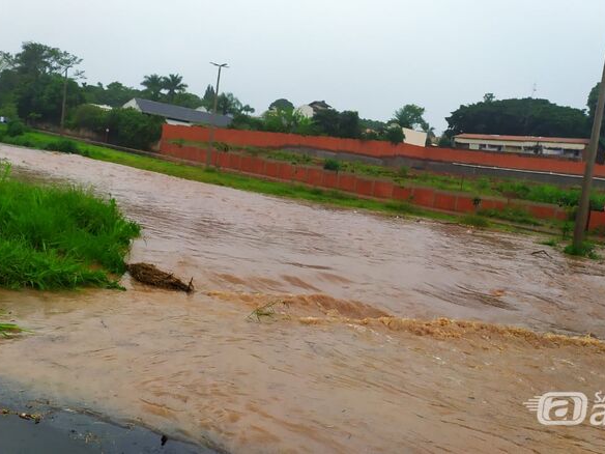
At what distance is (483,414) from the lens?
16.3ft

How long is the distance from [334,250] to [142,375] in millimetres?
10397

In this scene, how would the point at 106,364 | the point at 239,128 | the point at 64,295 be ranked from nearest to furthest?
the point at 106,364, the point at 64,295, the point at 239,128

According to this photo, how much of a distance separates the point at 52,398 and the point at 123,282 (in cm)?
415

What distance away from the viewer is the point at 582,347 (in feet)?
27.1

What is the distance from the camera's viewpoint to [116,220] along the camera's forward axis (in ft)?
33.9

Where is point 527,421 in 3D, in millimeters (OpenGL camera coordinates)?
(1696, -1462, -4927)

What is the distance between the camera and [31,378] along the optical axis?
4.31 m

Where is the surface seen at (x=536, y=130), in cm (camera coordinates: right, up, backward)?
(2574, 1067, -7209)

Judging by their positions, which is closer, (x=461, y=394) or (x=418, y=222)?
(x=461, y=394)

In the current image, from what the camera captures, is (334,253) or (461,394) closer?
(461,394)

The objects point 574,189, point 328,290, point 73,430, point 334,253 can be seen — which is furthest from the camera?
point 574,189

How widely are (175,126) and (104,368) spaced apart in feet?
194

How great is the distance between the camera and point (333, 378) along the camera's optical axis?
5334 mm

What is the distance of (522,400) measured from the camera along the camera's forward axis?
18.1 feet

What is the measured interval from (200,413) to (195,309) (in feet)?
10.2

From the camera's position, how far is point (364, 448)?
397 centimetres

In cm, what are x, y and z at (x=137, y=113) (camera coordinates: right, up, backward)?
(-1644, 1129, -6535)

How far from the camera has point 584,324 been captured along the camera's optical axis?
10.1 metres

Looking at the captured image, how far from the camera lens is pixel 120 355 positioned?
5118 millimetres

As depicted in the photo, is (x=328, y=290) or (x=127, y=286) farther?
(x=328, y=290)

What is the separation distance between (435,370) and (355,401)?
5.11 feet

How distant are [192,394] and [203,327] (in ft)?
6.45
